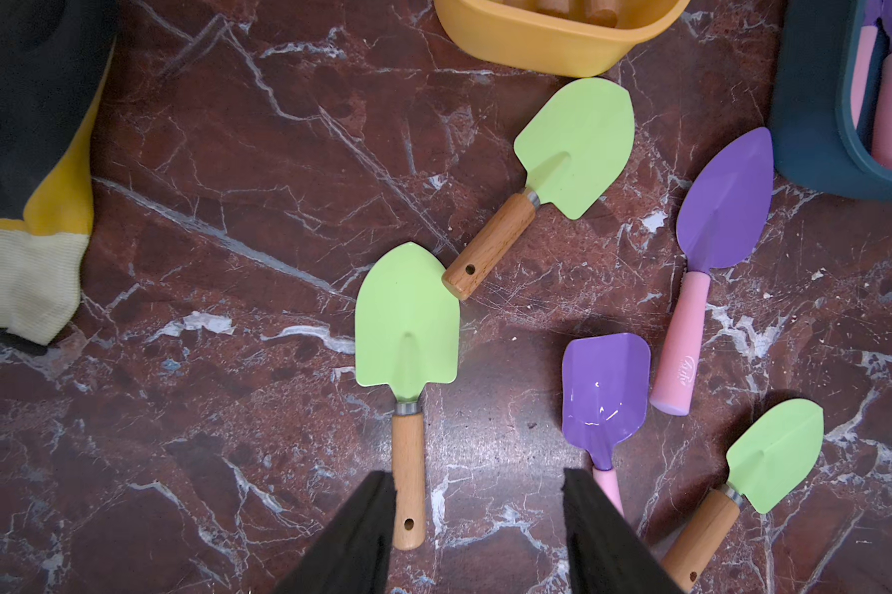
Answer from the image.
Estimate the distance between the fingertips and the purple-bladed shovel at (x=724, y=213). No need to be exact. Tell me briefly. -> About 285 millimetres straight-line.
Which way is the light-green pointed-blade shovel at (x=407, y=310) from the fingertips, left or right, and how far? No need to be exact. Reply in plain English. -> Roughly 50 millimetres to the left for the light-green pointed-blade shovel at (x=407, y=310).
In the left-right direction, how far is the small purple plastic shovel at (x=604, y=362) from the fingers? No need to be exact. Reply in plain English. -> For the small purple plastic shovel at (x=604, y=362): 94 millimetres to the right.
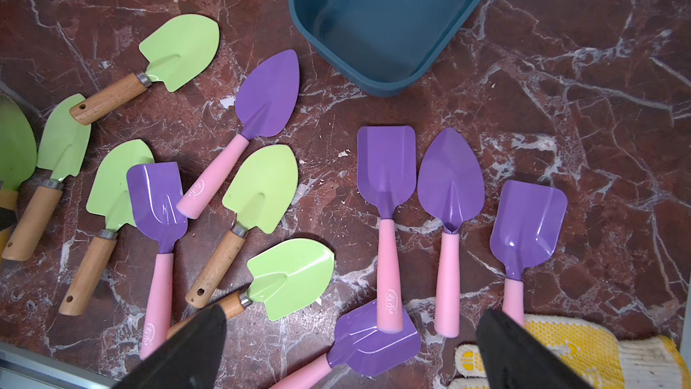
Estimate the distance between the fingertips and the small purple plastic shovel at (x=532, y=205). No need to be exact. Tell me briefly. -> About 281 millimetres straight-line.
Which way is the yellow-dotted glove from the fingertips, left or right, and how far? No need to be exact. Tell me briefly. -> Roughly 301 millimetres to the right for the yellow-dotted glove.
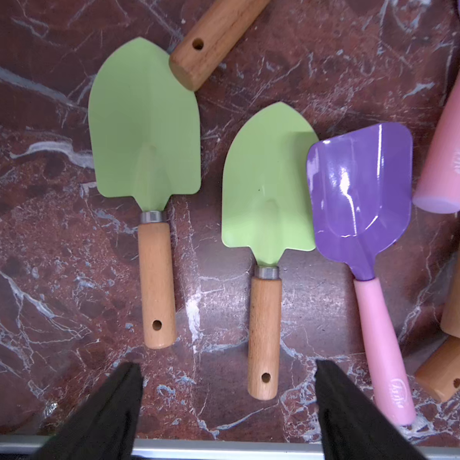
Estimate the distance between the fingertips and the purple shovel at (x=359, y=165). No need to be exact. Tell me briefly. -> About 147 millimetres straight-line.
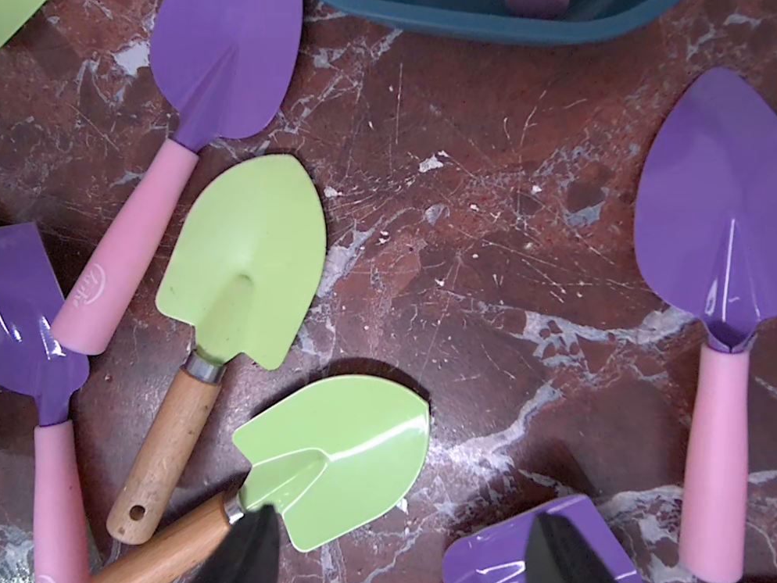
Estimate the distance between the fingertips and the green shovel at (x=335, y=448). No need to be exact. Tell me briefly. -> About 187 millimetres straight-line.
